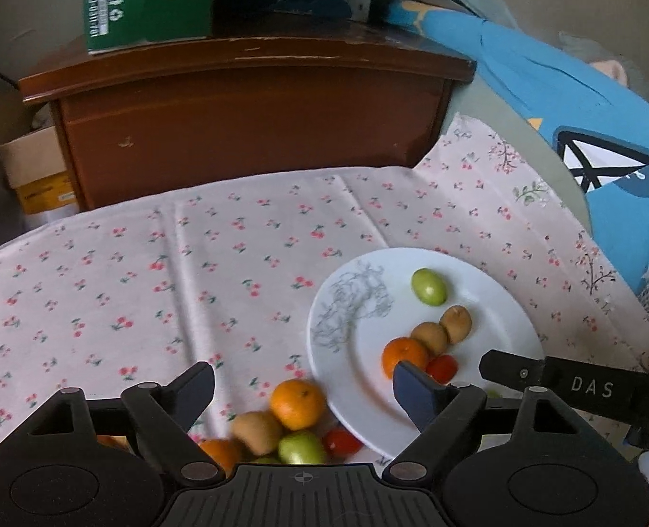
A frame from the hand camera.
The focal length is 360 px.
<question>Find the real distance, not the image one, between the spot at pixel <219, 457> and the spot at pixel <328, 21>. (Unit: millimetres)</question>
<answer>approx. 513mm</answer>
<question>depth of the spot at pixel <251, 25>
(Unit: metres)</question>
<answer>approx. 0.330m</answer>
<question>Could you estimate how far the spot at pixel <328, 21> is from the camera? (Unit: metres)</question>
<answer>approx. 0.415m</answer>
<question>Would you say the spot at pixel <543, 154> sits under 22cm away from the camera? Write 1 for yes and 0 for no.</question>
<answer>0</answer>
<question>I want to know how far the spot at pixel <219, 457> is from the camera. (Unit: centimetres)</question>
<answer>approx. 17.3cm</answer>
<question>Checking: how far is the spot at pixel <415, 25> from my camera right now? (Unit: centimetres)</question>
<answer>approx. 43.9cm</answer>
